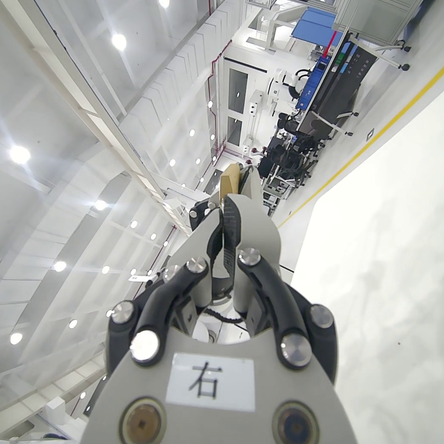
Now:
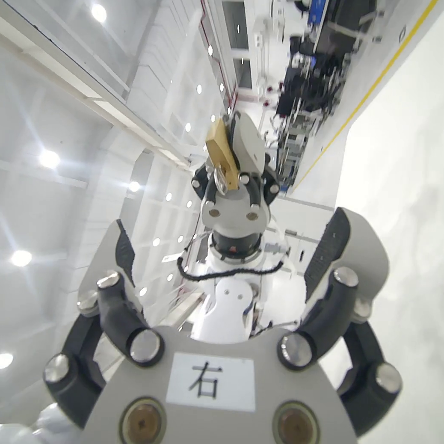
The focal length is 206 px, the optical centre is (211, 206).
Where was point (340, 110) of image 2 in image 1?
[310, 182]
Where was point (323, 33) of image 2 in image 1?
[306, 118]
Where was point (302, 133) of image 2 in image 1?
[275, 194]
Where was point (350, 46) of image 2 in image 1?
[326, 134]
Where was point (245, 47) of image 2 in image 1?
[240, 110]
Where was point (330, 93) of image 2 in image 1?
[304, 166]
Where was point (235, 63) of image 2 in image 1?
[229, 121]
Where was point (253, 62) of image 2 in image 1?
[244, 124]
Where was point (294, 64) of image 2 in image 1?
[278, 136]
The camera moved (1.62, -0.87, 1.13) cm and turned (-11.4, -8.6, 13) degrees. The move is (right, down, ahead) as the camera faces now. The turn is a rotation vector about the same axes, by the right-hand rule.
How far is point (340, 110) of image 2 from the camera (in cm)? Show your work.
In image 1: (310, 182)
Lens distortion: small
With the camera's turn undone = (310, 182) rotated by (11.4, 8.6, -13) degrees = (344, 105)
Parallax in y = 105 - 110 = -5 px, too small to triangulate
Estimated depth ~ 386.0 cm
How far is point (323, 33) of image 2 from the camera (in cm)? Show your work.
In image 1: (306, 118)
Lens distortion: too large to triangulate
Estimated depth ~ 321.5 cm
